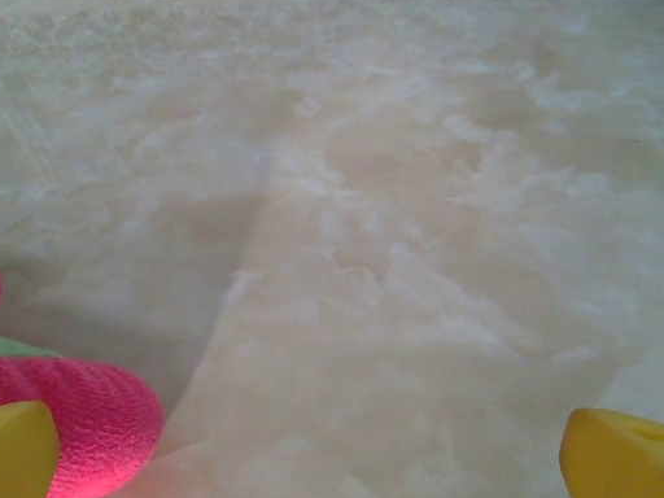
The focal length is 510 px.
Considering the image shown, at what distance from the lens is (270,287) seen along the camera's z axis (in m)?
0.19

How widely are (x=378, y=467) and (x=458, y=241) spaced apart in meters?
0.09

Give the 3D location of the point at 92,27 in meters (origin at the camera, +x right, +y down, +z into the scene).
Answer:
(-0.164, -0.151, 0.337)

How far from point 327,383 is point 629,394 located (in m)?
0.09

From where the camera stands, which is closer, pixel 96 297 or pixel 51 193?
pixel 96 297

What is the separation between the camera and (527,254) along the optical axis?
0.20m

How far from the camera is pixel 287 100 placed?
270mm

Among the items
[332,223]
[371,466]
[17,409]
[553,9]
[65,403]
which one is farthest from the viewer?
[553,9]

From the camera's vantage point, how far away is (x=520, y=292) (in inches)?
7.37

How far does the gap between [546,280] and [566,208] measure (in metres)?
0.04

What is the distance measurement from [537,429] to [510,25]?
251 mm

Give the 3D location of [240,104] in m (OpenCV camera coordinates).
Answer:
(-0.049, -0.077, 0.270)

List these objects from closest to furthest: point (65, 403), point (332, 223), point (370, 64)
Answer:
point (65, 403)
point (332, 223)
point (370, 64)

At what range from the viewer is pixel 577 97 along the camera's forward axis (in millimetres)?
262

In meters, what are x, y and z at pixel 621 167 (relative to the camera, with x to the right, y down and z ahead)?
(0.126, -0.035, 0.228)

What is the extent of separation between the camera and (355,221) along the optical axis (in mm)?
212

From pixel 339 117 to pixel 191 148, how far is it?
2.97 inches

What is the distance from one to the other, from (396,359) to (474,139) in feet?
0.40

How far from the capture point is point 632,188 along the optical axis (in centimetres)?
21.9

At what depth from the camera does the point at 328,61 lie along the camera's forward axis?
29.4 centimetres

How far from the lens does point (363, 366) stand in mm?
169

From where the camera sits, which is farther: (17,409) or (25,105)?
(25,105)

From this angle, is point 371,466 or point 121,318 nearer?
point 371,466
